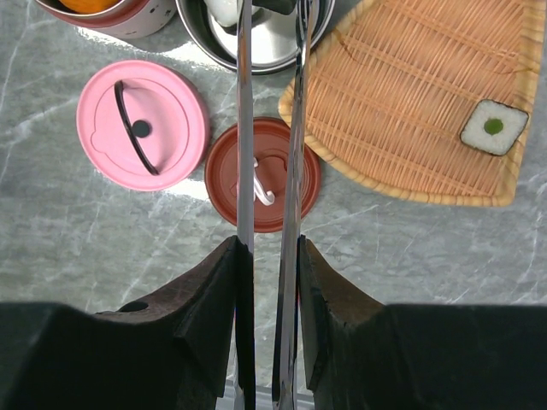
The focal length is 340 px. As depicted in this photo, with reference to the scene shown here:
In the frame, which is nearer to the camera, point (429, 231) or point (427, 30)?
point (427, 30)

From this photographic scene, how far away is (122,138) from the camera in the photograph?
1.050 ft

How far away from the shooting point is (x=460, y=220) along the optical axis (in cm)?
35.7

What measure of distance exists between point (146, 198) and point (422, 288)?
32.1cm

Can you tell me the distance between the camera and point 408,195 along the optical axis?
1.058 ft

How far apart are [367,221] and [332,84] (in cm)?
14.6

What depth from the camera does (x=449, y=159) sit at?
32.2cm

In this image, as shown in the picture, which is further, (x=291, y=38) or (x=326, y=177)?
(x=326, y=177)

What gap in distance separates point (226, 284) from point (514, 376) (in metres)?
0.087

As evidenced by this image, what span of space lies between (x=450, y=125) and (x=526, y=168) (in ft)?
0.325

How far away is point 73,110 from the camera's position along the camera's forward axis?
1.078ft

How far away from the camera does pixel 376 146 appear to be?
32.4 centimetres

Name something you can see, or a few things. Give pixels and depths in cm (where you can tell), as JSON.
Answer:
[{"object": "steel tier", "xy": [271, 60]}, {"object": "pink lid", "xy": [141, 124], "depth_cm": 31.3}, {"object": "woven tray", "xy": [402, 112], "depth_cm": 32.0}, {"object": "brown-red lid", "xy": [218, 175], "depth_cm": 33.1}]

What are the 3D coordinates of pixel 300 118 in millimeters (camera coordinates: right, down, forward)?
(9, -38, 150)

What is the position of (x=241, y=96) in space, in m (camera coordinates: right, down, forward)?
(-0.016, -0.044, 0.136)

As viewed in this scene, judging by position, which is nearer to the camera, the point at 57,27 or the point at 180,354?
the point at 180,354

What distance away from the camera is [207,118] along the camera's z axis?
0.320m

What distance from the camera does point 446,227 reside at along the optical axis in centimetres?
36.0
